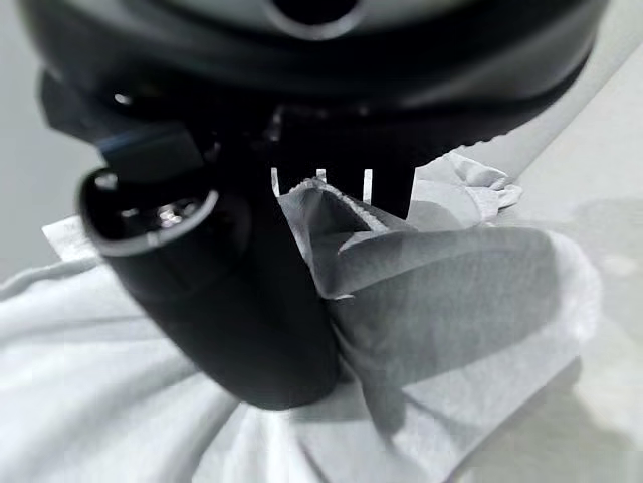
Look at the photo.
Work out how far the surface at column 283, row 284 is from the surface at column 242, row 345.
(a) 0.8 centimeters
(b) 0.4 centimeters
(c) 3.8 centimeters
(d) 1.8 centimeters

(d)

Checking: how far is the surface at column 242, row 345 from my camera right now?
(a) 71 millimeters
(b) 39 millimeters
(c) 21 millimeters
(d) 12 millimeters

(a)

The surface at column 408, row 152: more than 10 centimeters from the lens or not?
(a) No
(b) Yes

(a)

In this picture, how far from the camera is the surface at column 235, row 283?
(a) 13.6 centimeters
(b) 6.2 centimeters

(b)

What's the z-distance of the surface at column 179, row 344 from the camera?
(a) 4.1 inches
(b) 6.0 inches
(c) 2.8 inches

(c)

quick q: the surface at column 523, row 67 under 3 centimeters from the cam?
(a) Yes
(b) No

(b)

